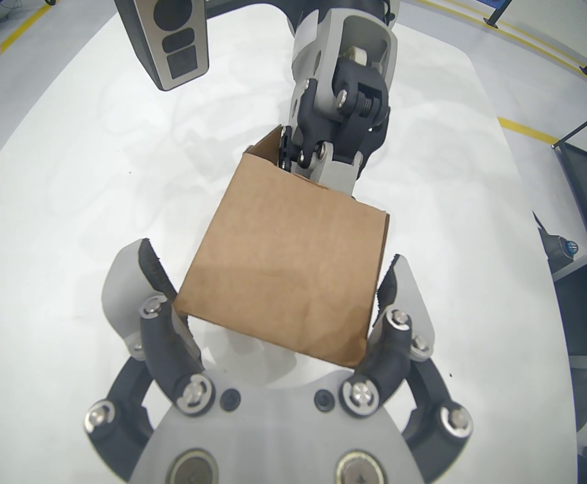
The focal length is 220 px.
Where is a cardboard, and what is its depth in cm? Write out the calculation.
Location: (286, 266)
Opposite edges: (215, 214), (379, 273)
Apparent span = sqrt((379 - 215)**2 + (273 - 214)**2) = 174 px
Physical span ~ 8.3 cm
Depth = focal length * physical span / apparent span = 220 * 8.3 / 174 = 10.5 cm
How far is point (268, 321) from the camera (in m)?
0.09
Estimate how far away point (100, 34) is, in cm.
25.1
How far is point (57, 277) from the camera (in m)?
0.15
